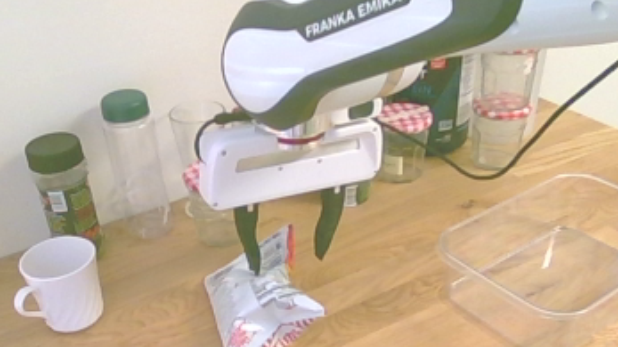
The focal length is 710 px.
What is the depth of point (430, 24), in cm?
42.1
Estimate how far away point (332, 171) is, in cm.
74.2
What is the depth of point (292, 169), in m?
0.722
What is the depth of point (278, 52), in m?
0.504
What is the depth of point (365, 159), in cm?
75.0
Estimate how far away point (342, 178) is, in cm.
75.2
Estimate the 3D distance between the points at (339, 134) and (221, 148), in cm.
12.1
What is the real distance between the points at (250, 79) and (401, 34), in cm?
13.2
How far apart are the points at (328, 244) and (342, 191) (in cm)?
6.7
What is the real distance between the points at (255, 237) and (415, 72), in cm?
25.4
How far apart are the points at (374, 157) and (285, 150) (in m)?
0.105
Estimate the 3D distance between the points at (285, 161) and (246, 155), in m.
0.044
